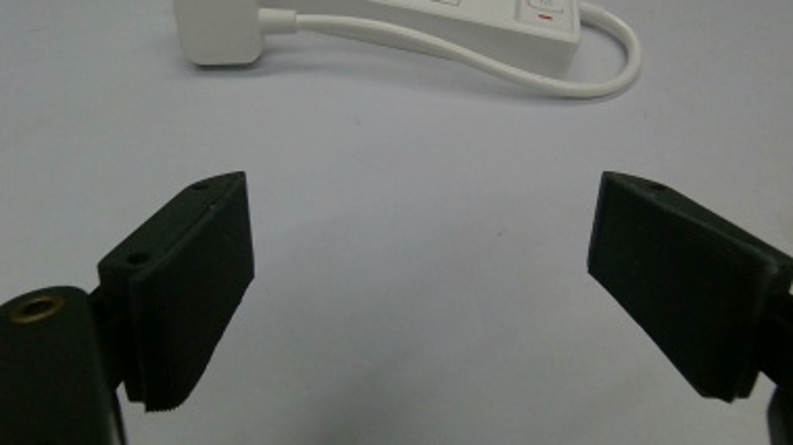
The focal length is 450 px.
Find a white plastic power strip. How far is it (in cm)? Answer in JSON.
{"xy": [474, 3], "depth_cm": 23.0}
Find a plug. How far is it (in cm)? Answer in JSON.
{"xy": [224, 21], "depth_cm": 20.4}
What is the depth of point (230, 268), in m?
0.09
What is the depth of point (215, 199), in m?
0.09
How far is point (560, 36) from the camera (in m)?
0.22
